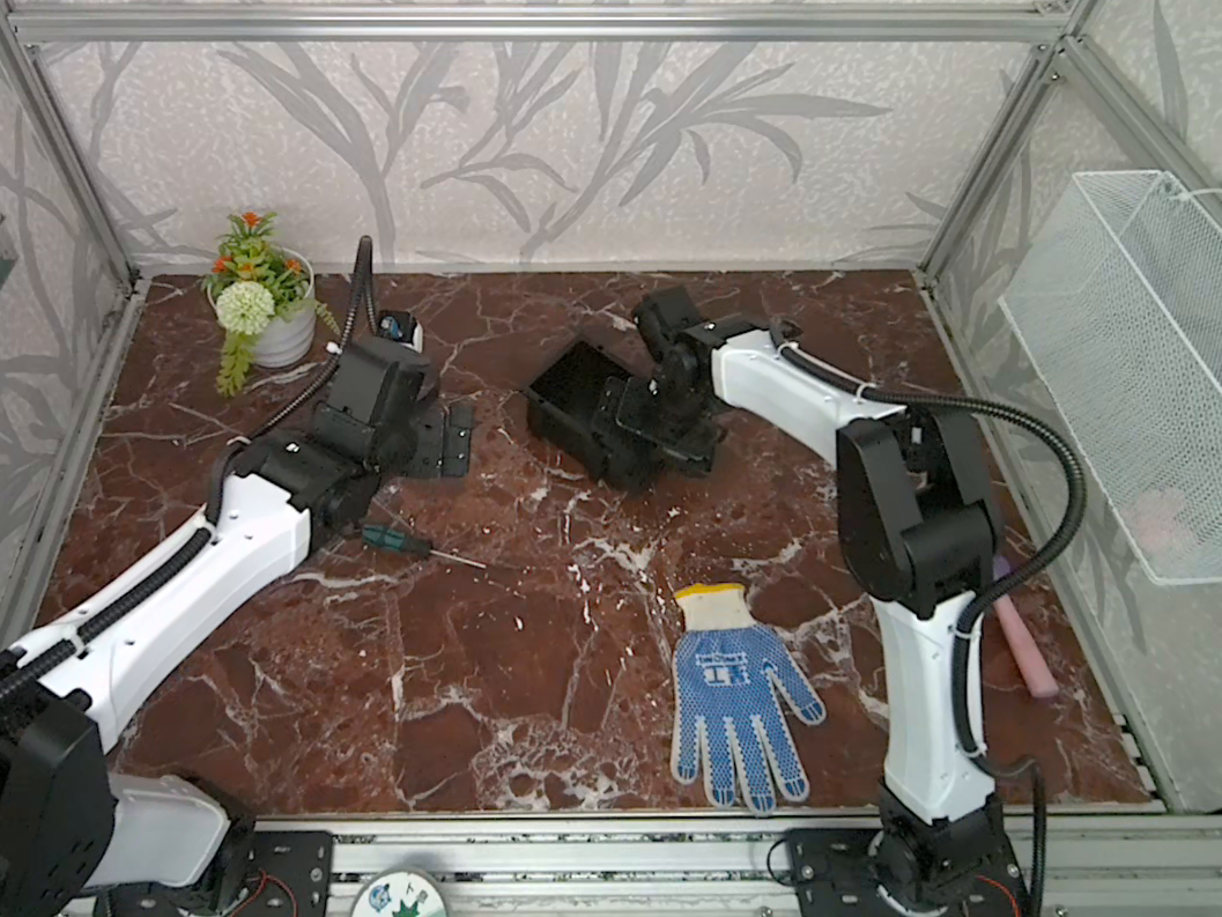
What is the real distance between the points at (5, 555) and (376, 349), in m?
0.64
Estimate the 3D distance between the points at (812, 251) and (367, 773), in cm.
93.2
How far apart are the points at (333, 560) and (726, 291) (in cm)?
66.1
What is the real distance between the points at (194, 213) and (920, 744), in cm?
104.8
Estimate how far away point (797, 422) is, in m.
0.67
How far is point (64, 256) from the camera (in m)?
1.13
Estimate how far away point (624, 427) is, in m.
0.92
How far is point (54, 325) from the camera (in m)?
1.11
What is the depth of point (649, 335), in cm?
88.1
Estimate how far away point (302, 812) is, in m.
0.79
